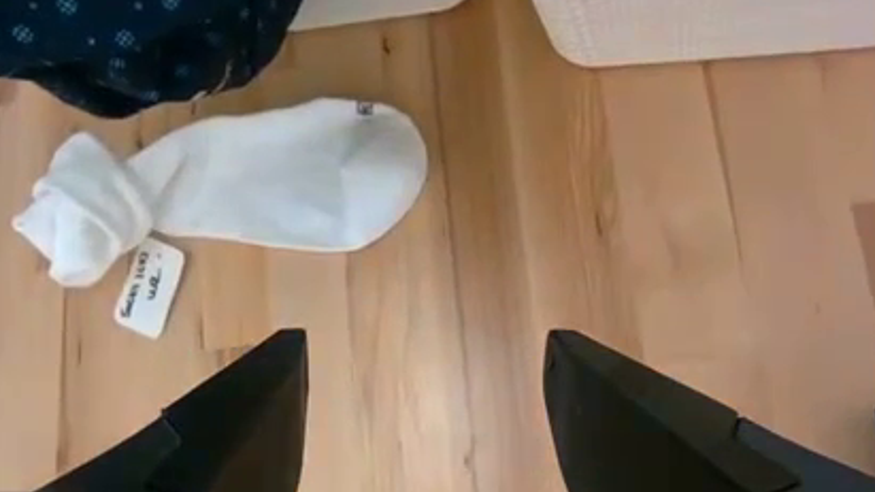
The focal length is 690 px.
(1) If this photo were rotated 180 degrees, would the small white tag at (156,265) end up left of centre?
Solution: no
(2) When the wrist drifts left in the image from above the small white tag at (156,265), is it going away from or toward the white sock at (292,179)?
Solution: away from
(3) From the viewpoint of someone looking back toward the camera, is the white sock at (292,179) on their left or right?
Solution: right
